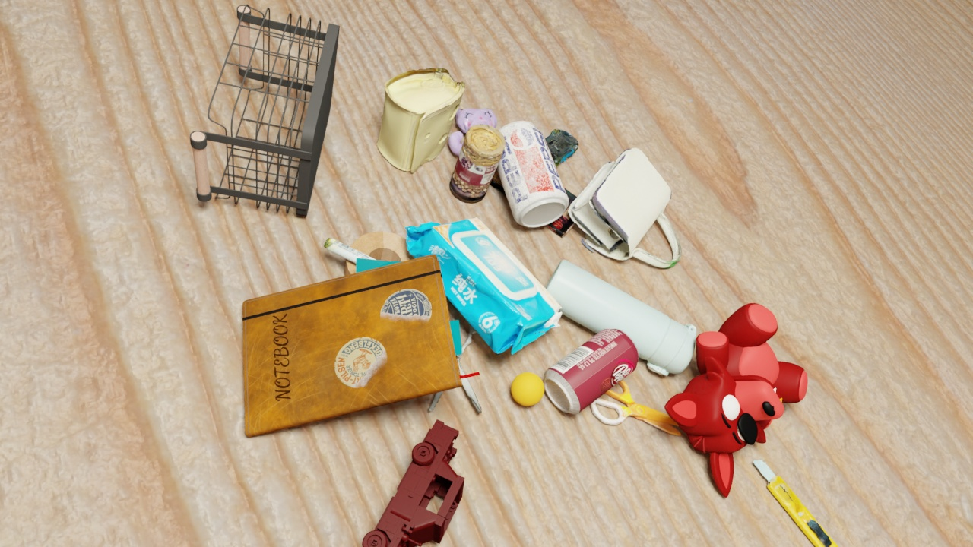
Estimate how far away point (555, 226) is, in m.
1.02
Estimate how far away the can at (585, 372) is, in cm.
85.2
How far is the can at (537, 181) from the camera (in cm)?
97.4
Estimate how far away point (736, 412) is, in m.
0.81
